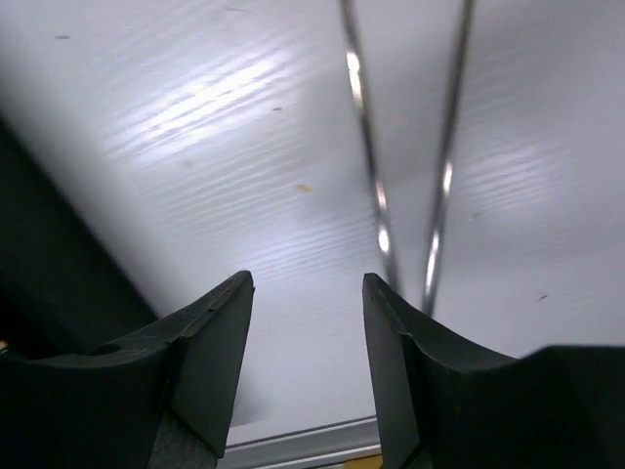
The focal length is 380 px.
Seen from the camera, of the surface at column 362, row 32 and the surface at column 304, row 322 the further one is the surface at column 304, row 322.
Of the surface at column 342, row 77 and the surface at column 474, row 345, the camera is closer to the surface at column 474, row 345.
As for the surface at column 464, row 222 and the surface at column 551, row 19, the farther away is the surface at column 464, row 222.
